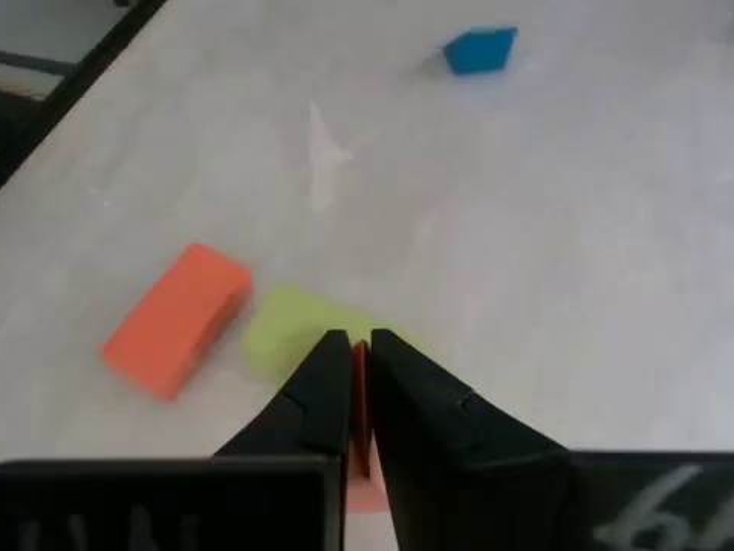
How far are pixel 355,115 and pixel 589,201 from each other?
(A) 12.5 centimeters (B) 6.1 centimeters (C) 3.0 centimeters
A
depth of pixel 438,110
(A) 27.4 centimeters (B) 48.1 centimeters
A
Could you figure out which of pixel 337,29 and pixel 181,282 is farther away?
(A) pixel 337,29 (B) pixel 181,282
A
How far off is pixel 314,210 from whoever took this picture?
(A) 9.1 centimeters (B) 5.7 centimeters (C) 14.6 centimeters (D) 23.3 centimeters
D
